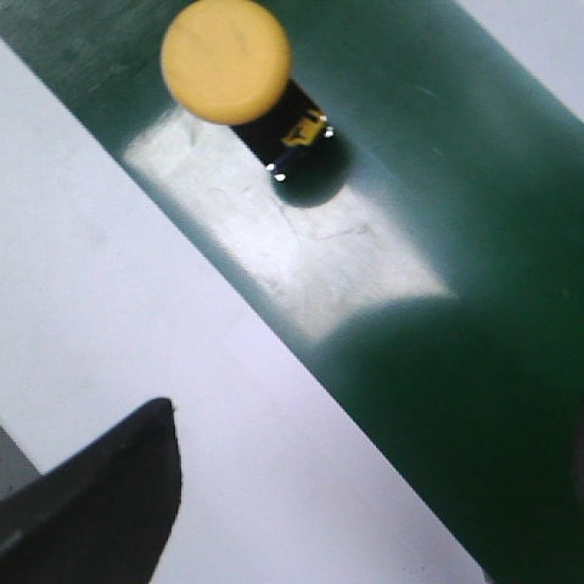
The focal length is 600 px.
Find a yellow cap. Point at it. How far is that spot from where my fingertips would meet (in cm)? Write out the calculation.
Where the fingertips would meet: at (391, 442), depth ~ 11.7 cm
Yellow cap: at (226, 60), depth ~ 13.2 cm
Ahead = object depth - fingertip depth = 13.2 - 11.7 = 1.5 cm
Right of the fingertips ~ -3.5 cm
Down from the fingertips ~ -7.9 cm
Straight-line distance = sqrt(ahead**2 + right**2 + down**2) = sqrt(1.5**2 + (-3.5)**2 + (-7.9)**2) = 8.8 cm
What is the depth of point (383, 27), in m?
0.247
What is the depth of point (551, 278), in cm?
23.6
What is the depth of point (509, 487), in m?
0.232
